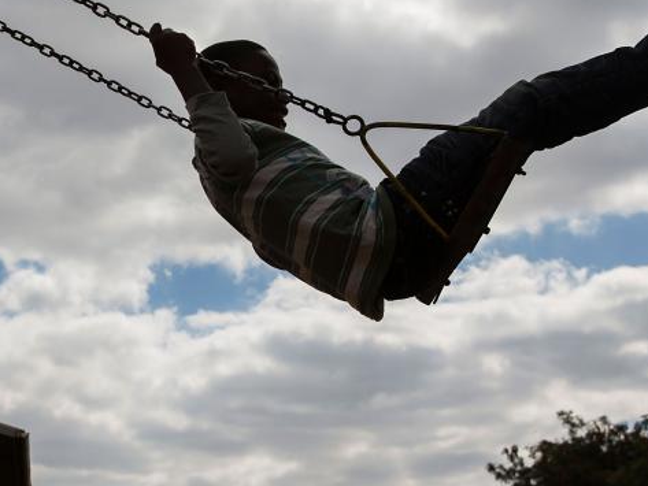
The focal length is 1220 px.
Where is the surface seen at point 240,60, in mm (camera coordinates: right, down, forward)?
(-294, -639, 4281)

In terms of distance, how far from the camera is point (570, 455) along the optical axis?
44184 mm

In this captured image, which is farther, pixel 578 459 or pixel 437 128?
pixel 578 459

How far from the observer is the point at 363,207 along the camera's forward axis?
149 inches

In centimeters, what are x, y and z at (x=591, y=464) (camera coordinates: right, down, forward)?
(939, 782, 4330)

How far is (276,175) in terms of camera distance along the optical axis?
3832mm

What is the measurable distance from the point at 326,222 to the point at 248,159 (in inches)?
12.6

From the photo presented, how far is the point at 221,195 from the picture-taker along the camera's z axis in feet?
13.0

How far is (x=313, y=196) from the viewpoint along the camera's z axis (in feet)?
12.4

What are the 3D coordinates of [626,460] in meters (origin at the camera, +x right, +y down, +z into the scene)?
(10.51, 7.58, 42.83)

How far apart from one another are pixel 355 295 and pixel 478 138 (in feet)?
2.05

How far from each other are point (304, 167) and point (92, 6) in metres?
1.08

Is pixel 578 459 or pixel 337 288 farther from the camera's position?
pixel 578 459

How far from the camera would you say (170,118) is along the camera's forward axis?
14.6 ft

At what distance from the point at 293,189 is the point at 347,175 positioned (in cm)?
23

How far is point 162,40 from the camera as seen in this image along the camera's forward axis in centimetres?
399

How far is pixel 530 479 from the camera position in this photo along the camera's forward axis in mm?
46237

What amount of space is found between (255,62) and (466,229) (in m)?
1.03

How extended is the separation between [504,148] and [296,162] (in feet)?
2.16

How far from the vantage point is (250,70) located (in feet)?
14.0
